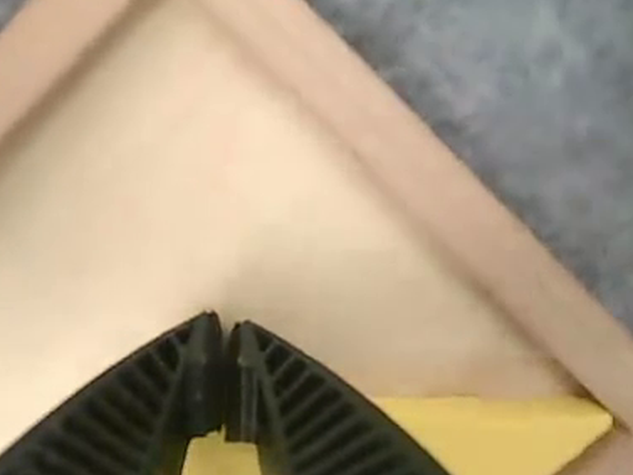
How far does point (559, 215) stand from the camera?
0.126 metres

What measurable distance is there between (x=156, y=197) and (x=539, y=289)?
6.1 centimetres

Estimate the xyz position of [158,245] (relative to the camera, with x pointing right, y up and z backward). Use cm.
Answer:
(-2.5, -0.1, -11.9)

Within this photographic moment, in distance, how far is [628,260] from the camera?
5.07 inches

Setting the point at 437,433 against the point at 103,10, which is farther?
the point at 437,433

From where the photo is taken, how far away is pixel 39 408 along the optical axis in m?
0.122

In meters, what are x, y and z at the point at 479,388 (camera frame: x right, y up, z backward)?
(0.027, -0.025, -0.130)

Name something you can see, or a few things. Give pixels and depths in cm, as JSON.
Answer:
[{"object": "yellow triangle", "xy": [491, 450], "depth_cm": 12.8}]

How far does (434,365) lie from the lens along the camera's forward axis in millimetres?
128

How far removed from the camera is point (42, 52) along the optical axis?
0.106 m

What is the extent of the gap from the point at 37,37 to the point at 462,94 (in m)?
0.064

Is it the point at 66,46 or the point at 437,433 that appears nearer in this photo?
the point at 66,46

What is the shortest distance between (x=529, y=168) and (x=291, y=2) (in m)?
0.046

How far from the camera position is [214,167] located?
117 mm

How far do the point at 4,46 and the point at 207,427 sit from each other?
0.204ft

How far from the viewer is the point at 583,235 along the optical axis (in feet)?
0.416

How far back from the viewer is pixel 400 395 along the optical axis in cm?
12.9
